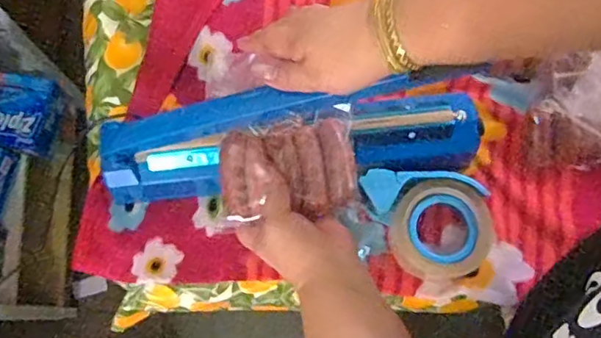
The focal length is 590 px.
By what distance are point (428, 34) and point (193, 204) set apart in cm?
36.1

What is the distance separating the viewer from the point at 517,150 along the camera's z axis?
26.47 inches

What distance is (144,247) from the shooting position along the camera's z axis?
63.2cm

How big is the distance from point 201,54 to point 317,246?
0.282 m

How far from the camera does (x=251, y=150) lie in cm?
56.5

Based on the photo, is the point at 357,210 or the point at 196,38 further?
the point at 196,38

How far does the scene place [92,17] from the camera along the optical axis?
2.369 feet

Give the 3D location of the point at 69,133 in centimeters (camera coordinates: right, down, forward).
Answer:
(-42.4, -6.5, 107.4)

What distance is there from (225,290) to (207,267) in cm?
3.7

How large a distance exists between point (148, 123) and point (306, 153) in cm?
15.3

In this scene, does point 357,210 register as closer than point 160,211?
Yes

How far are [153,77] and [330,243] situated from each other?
0.299 meters

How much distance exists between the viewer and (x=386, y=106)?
590 millimetres

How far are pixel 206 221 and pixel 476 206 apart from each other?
288mm

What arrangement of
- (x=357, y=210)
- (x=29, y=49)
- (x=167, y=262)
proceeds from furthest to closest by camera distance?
(x=29, y=49) → (x=167, y=262) → (x=357, y=210)

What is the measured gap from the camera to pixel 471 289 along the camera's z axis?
61.0 centimetres

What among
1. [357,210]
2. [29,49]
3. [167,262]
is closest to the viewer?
[357,210]

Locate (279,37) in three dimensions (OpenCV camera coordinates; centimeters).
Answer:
(-1.7, -10.8, 48.0)

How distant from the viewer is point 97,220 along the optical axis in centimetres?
63.4

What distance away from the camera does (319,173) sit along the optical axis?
0.565 metres

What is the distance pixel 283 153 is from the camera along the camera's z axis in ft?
1.854

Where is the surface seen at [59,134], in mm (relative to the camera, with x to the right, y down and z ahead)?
(-435, -62, 1056)
